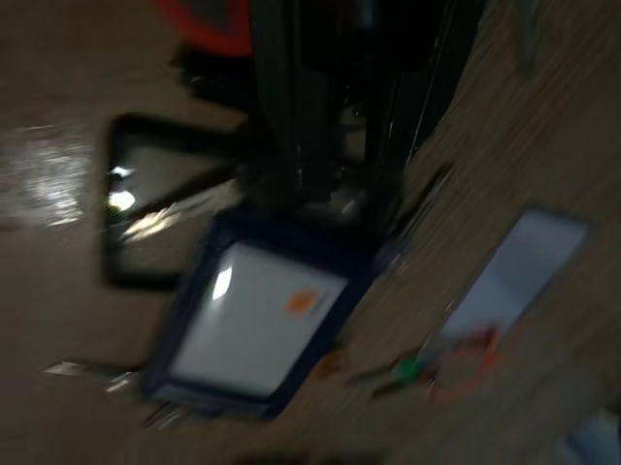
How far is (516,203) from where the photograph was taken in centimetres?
18.5

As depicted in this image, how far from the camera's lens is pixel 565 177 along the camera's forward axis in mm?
182

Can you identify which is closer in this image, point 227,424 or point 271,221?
point 271,221

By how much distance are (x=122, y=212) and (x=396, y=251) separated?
11.6cm

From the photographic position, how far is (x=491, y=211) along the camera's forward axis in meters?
0.18

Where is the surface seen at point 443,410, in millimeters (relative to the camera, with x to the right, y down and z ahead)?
(105, 133, 298)

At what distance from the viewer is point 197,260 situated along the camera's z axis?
0.473 ft

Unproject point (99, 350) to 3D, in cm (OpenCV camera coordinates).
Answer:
(-9.2, 4.9, 16.7)

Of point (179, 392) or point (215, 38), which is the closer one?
point (215, 38)

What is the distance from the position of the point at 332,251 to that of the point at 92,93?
9.7 centimetres

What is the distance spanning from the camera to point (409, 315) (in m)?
0.21

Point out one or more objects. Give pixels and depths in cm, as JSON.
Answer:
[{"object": "tagged keys", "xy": [408, 368], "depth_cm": 24.1}, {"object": "badge holder", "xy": [257, 329], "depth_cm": 16.5}]

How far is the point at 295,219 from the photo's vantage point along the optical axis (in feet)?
0.50

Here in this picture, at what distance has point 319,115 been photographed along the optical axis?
7.3 centimetres

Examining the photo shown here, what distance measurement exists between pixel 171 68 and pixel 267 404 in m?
0.16

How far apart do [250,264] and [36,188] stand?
0.07 metres

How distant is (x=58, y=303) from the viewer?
148mm

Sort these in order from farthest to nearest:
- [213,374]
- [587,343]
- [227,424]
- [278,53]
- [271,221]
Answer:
[587,343] → [227,424] → [213,374] → [271,221] → [278,53]
